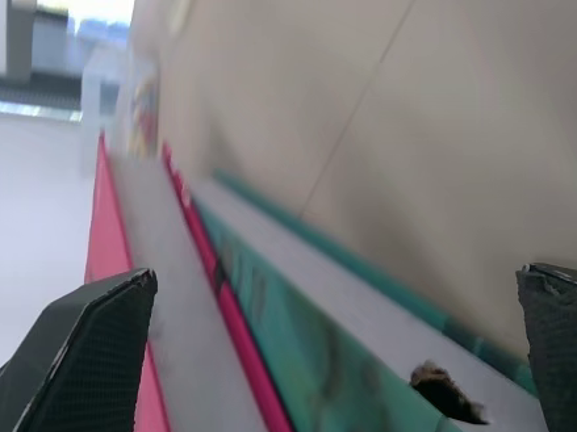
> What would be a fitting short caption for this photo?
Gripper view of pink and teal book-like objects
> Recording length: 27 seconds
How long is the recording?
The recording is 27 seconds long.
> Is the teal book at [308, 351] farther from the camera than the surface at [172, 233]? (yes/no)
No
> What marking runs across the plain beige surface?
A thin, dark straight line runs across it, like a seam.
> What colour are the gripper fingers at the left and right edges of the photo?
The gripper fingers are black.
